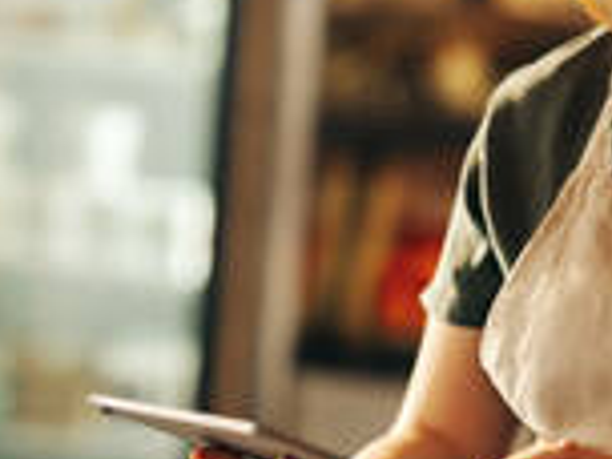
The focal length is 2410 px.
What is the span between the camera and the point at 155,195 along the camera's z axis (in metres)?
4.17

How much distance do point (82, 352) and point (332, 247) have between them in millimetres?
654

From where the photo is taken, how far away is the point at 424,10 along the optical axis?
3606 millimetres

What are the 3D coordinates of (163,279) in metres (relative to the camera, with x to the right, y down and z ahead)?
(-0.24, 0.09, 4.18)

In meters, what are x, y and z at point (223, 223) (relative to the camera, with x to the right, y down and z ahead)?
(-0.13, -0.01, 3.79)

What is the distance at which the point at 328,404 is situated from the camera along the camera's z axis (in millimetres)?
3627

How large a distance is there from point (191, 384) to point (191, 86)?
0.57m

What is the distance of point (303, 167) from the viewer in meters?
3.60

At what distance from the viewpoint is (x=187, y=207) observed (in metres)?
4.16

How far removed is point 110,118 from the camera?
4194 millimetres

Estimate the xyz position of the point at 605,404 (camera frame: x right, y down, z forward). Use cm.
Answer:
(19, 11, 149)

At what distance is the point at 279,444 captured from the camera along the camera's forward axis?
1402 mm

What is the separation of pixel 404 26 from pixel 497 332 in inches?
85.9

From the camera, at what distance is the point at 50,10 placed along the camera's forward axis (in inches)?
163

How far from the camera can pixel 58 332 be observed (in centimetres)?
430

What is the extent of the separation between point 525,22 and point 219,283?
0.63 m
